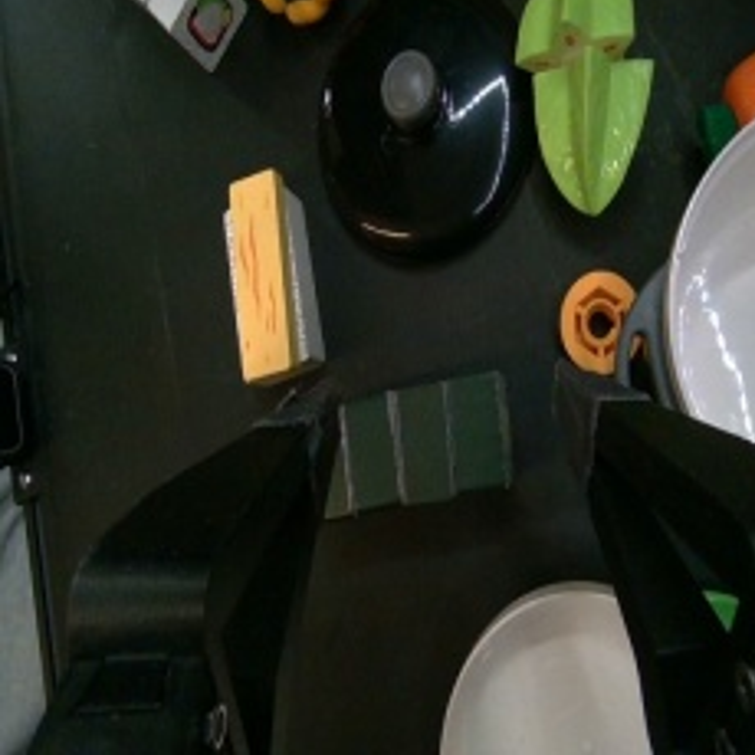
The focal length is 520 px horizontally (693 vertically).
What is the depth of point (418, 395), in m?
0.221
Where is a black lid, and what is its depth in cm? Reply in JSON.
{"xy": [428, 119], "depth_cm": 24.8}
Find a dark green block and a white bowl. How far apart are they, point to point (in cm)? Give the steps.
Dark green block: pixel (425, 471), depth ≈ 21.7 cm
White bowl: pixel (753, 270), depth ≈ 22.4 cm
Difference across the image ≈ 15.7 cm
Depth difference = 22.4 - 21.7 = 0.7 cm
Total distance = √(difference across the image² + depth difference²) = √(15.7² + 0.7²) = 15.7 cm
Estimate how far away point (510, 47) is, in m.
0.255
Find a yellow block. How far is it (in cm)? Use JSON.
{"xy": [260, 257], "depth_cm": 25.5}
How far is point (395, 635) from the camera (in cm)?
24.9
